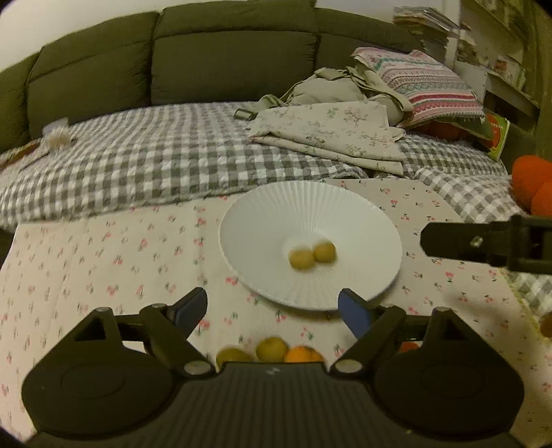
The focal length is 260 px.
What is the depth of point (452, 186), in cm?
37.8
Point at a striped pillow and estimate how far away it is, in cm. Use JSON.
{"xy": [437, 94], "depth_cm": 49.8}
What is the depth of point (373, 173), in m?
0.466
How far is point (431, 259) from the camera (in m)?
0.303
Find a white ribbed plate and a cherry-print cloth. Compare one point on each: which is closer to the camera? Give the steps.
White ribbed plate: pixel (275, 218), depth ≈ 34.0 cm
Cherry-print cloth: pixel (125, 262), depth ≈ 29.5 cm
Comparison: 29.5 < 34.0
Closer: cherry-print cloth
